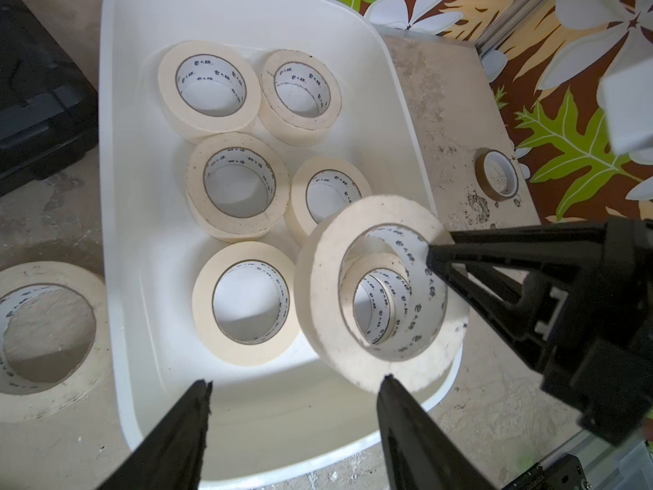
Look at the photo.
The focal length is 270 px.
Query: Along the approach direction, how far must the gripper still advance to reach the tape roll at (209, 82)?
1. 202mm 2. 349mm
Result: 2
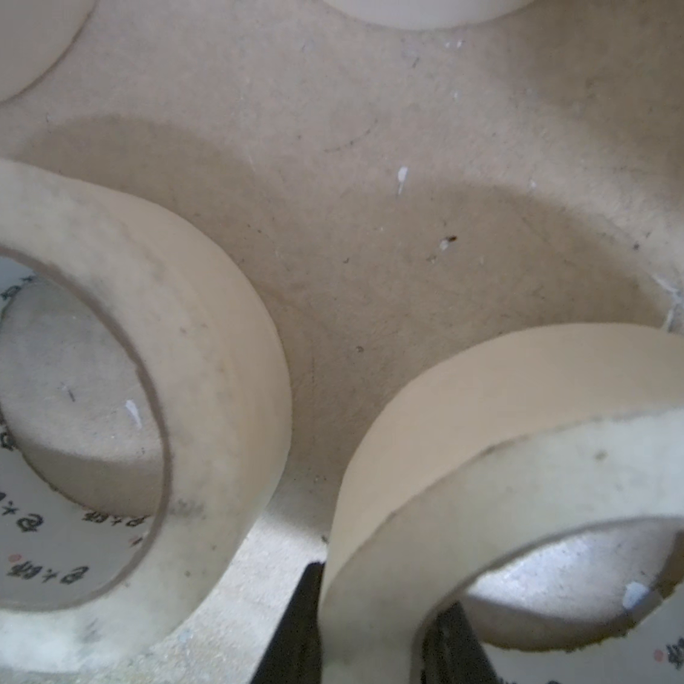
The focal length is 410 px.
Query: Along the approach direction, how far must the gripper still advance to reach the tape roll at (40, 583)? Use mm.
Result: 5mm
